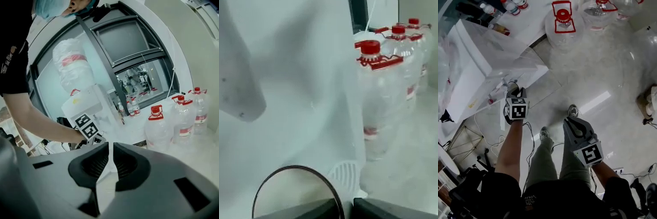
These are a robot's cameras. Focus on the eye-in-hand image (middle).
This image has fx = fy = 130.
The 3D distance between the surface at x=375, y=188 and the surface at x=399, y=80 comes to 498 mm.
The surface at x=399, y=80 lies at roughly 425 mm from the camera.
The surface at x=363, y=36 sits 1005 mm from the camera.
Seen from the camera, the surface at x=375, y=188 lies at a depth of 544 mm.
